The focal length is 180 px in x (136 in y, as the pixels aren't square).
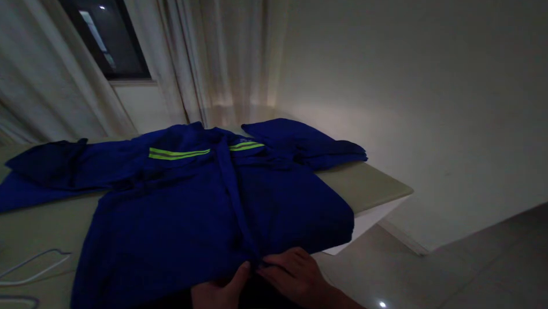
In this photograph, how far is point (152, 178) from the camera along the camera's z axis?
1.612ft

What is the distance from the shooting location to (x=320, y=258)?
989 millimetres

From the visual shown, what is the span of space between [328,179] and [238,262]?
39.1cm

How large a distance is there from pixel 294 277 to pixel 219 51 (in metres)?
1.632

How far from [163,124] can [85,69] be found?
56.8 centimetres

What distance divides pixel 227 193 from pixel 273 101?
60.64 inches

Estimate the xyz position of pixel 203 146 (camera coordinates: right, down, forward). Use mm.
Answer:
(-276, -41, 679)

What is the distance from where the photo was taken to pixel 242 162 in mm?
610

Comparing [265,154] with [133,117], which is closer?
[265,154]

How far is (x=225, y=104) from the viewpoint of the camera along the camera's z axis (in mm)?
1525

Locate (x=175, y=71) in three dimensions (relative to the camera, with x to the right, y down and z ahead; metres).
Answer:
(-0.673, -0.745, 1.215)

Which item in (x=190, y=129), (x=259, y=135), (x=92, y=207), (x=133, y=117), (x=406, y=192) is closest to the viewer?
(x=92, y=207)

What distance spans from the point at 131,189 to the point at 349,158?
2.386ft

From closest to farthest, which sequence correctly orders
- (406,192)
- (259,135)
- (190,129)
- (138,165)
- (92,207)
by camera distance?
(92,207) < (138,165) < (406,192) < (190,129) < (259,135)

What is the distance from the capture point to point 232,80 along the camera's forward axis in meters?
1.462

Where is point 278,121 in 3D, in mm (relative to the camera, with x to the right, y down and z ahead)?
(19, -230, 988)

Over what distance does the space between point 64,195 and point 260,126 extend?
75.7 centimetres

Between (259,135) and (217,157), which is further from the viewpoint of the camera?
(259,135)

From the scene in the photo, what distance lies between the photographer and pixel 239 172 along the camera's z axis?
568mm

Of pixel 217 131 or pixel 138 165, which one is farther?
pixel 217 131

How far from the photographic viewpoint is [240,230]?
367 mm

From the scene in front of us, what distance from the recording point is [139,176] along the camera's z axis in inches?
19.05

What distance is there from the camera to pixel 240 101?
63.01 inches
